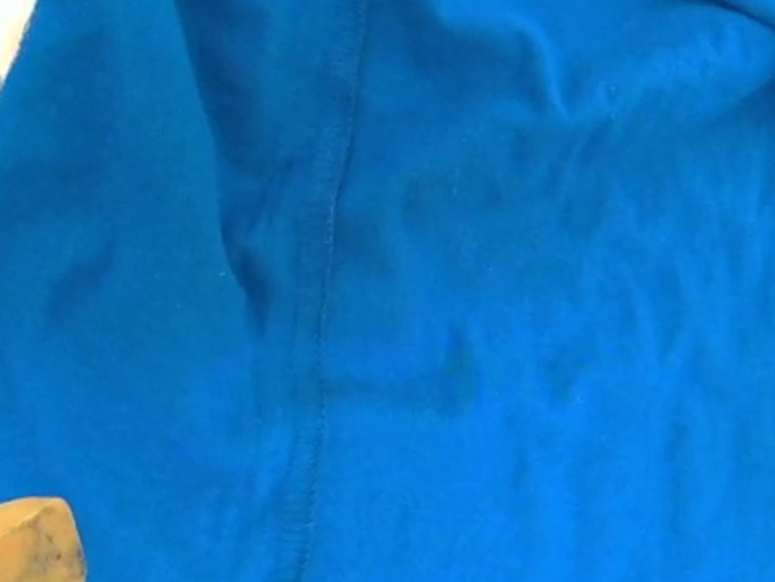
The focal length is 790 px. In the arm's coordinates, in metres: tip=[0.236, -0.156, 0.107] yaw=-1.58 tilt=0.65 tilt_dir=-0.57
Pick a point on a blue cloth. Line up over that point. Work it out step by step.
Blue cloth: pixel (513, 262)
Spot straight below the gripper: (304, 426)
Gap right in the image ≈ 0.055 m
Gap up in the image ≈ 0.040 m
Image right, in the arm's axes = (cos(yaw), sin(yaw)) = (cos(-1.58), sin(-1.58)) = (-0.009, -1.000)
Image up, in the arm's axes = (-sin(yaw), cos(yaw)) = (1.000, -0.009)
Move = gap right × image right + gap up × image up = 0.055 × (-0.009, -1.000) + 0.040 × (1.000, -0.009) = (0.040, -0.055) m
Target = tip + move = (0.236, -0.156) + (0.040, -0.055) = (0.276, -0.211) m
Distance to move = √(0.040² + (-0.055)²) = 0.068 m
Lined up before moving (within 0.02 m)? 0.068 ≥ 0.02, so no
